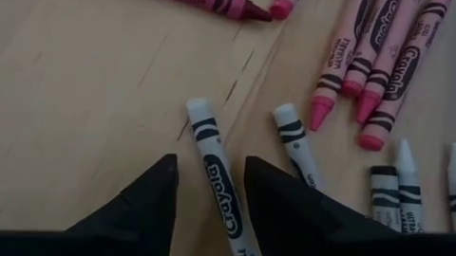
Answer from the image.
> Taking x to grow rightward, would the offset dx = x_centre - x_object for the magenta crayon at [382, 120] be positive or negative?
negative
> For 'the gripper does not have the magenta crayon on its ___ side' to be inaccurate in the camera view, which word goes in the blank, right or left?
right
